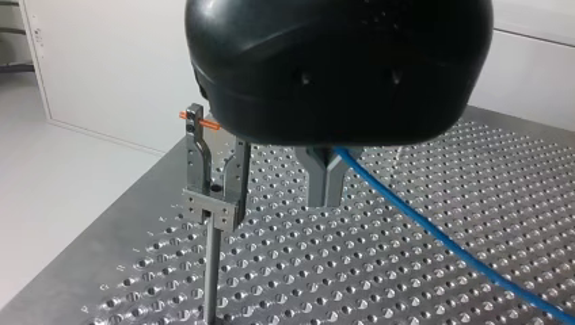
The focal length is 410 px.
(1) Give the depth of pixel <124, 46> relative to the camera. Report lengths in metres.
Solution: Estimated at 1.345 m.
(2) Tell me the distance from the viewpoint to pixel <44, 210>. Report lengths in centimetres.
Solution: 128.9 cm or so.
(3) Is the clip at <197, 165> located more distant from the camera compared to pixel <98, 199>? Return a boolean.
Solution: False
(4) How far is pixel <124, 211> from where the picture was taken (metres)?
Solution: 0.364 m, roughly.
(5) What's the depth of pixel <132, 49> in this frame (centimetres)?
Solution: Roughly 134.3 cm.
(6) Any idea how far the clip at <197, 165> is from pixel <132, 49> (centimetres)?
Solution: I get 128.8 cm.
